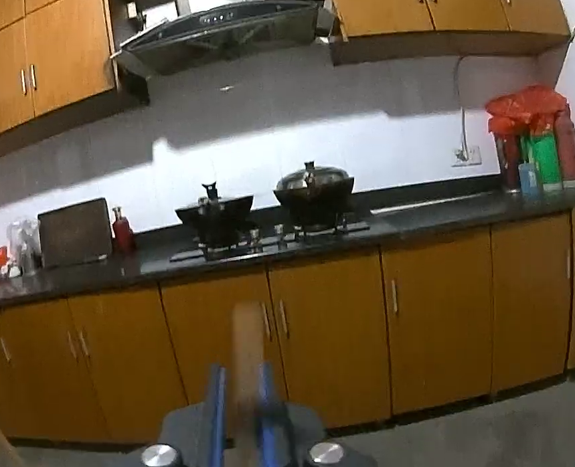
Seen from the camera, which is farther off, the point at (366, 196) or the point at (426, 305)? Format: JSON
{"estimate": "point at (366, 196)"}
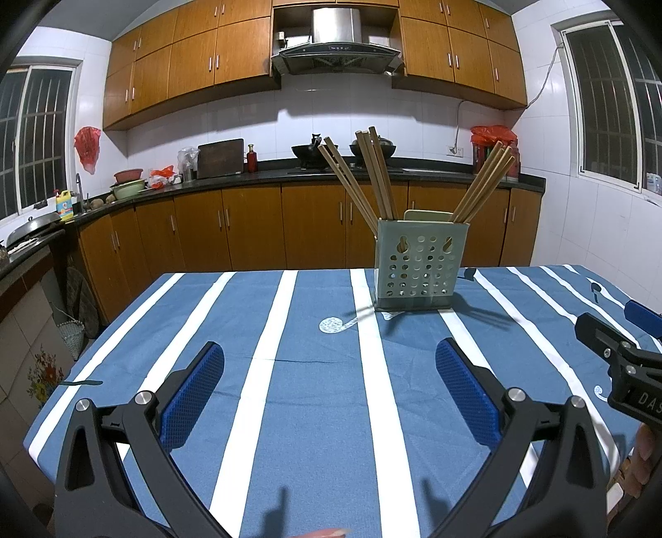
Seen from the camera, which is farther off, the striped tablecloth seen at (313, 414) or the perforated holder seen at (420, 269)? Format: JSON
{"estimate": "perforated holder"}
